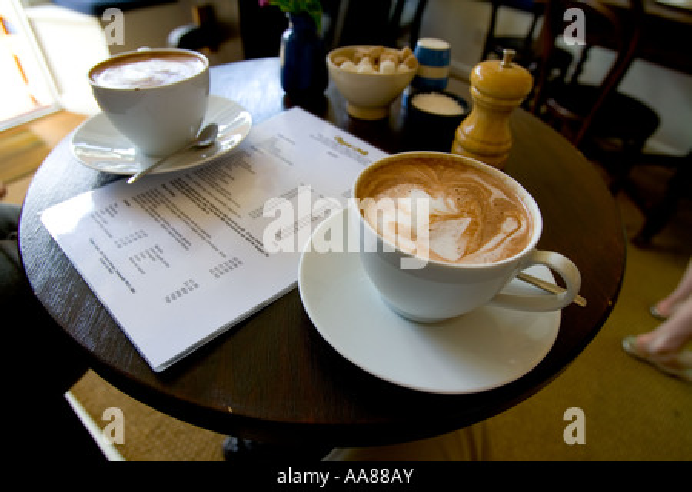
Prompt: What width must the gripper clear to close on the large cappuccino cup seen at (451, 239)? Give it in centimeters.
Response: 10.3 cm

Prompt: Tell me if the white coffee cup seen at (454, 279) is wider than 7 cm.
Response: Yes

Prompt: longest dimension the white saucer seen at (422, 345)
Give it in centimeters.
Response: 14.9 cm

